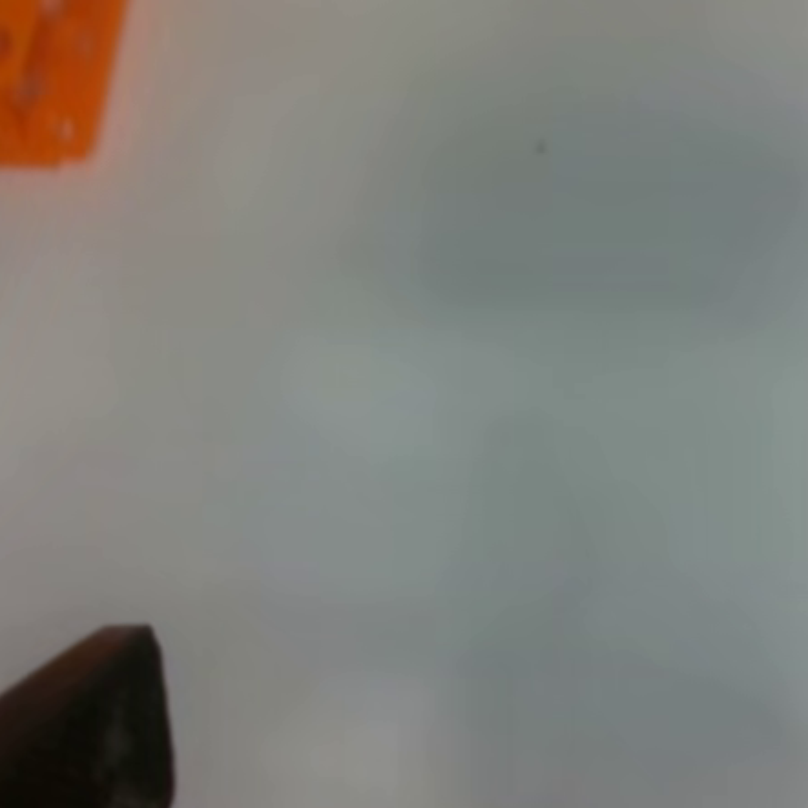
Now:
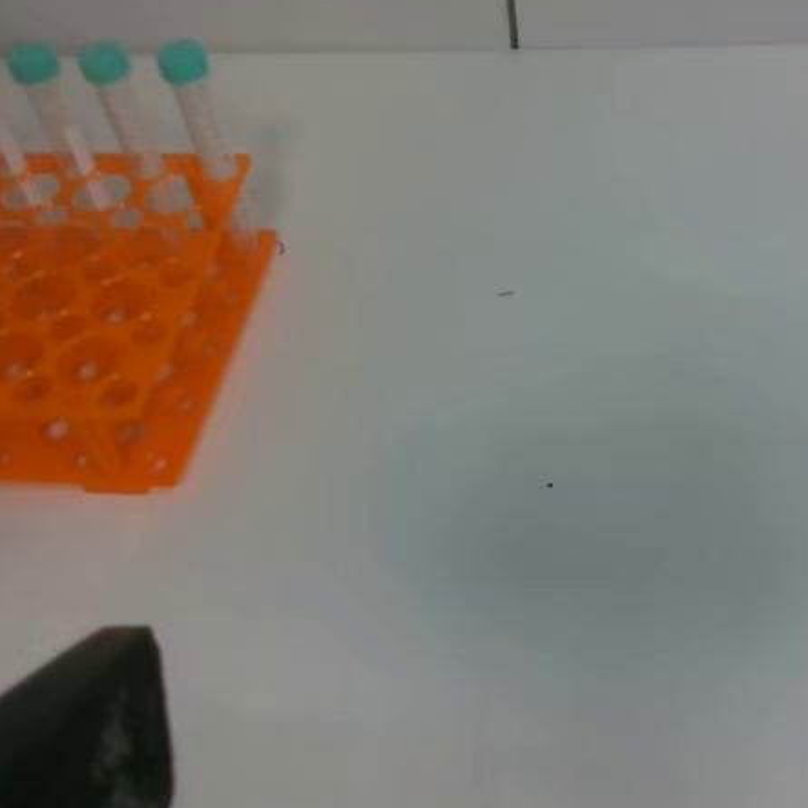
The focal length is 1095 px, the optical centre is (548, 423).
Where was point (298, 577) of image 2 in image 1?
[252, 273]
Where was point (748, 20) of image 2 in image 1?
out of view
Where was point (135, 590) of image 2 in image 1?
[63, 291]
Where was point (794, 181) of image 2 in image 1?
out of view
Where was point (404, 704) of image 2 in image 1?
[388, 428]
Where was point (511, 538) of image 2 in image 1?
[504, 218]
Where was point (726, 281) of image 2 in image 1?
out of view
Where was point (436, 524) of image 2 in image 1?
[413, 201]
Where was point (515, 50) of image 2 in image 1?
out of view
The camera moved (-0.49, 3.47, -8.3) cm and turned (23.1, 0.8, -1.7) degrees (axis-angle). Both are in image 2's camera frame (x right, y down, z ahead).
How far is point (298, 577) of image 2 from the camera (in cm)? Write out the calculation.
Same point in image 1: (252, 273)
Lens distortion: small
Without the rotation = (252, 273) rotated by (-23.1, -0.8, 1.7) degrees = (226, 713)
Disparity in y = 713 - 577 = 136 px
Pixels from centre = 713 - 423 = 290 px
Depth = (focal length * move down - pixels from centre * move ahead) / disparity = (1095 * 3.47 - 290 * (-8.3)) / 136 = (3799.65 - (-2407)) / 136 = 6206.65 / 136 = 45.6 cm
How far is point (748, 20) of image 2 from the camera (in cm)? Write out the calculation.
Same point in image 1: out of view, so can't triangulate
Depth by eye: about 70.9 cm
